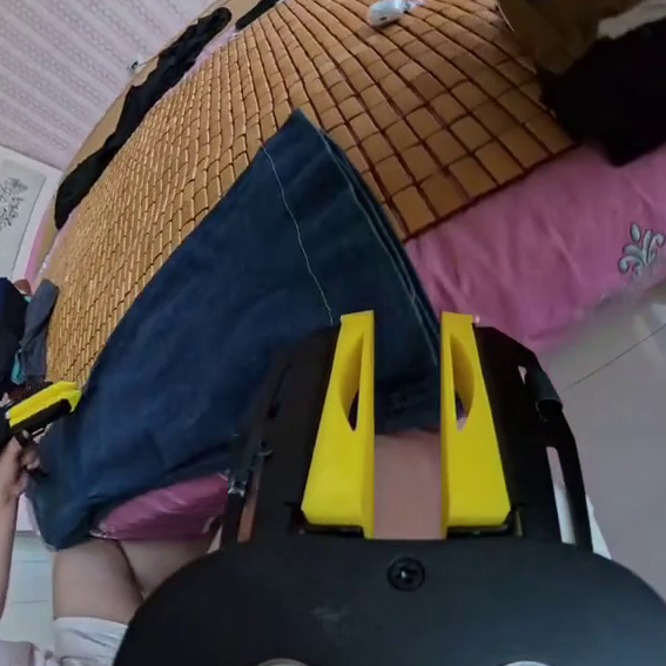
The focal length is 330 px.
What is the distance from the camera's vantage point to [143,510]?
53.8 cm

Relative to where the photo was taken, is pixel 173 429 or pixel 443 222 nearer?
pixel 443 222

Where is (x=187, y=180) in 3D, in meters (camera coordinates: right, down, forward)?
(-0.304, -0.295, 0.598)

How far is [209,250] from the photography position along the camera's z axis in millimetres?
427

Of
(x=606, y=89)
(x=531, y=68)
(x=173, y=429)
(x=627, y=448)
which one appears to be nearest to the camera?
(x=606, y=89)

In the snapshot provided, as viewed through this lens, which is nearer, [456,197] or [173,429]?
[456,197]

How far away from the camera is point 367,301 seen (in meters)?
0.29

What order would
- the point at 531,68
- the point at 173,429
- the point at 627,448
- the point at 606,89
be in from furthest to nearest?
the point at 627,448 → the point at 173,429 → the point at 531,68 → the point at 606,89

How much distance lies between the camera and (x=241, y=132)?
537 millimetres

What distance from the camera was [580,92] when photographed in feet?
0.61

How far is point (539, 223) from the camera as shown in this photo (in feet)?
0.80

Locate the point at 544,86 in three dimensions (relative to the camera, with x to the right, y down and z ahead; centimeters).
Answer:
(20.3, -25.7, 23.0)

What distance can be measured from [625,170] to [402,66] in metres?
0.34

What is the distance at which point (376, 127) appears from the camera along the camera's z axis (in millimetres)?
365

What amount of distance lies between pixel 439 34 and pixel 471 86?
0.16m

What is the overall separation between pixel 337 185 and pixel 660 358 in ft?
3.31

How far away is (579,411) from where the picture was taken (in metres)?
0.75

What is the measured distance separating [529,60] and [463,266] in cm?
29.2

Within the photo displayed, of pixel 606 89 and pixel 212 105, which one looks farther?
pixel 212 105

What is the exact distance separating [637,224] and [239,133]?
24.82 inches

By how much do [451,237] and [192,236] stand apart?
14.16 inches

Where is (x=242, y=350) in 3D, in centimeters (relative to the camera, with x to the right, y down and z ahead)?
(-10.5, 2.0, 37.7)

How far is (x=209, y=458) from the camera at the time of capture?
40.3 cm
